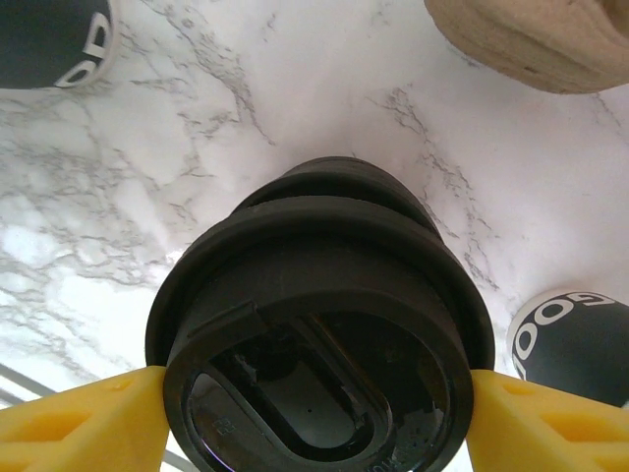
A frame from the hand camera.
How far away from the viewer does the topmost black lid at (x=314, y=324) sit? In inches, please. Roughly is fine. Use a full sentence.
The topmost black lid at (x=314, y=324) lies at roughly 3 in from the camera.
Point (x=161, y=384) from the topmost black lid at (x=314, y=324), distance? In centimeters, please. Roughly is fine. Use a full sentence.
The distance of point (x=161, y=384) from the topmost black lid at (x=314, y=324) is about 4 cm.
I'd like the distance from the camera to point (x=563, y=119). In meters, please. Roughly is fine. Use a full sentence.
Point (x=563, y=119) sits 0.20 m from the camera.
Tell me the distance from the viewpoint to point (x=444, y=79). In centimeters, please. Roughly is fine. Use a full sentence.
Looking through the camera, point (x=444, y=79) is about 19 cm away.
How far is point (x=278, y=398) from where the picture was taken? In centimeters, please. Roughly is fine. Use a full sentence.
Point (x=278, y=398) is at a depth of 8 cm.
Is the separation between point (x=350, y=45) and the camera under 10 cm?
no
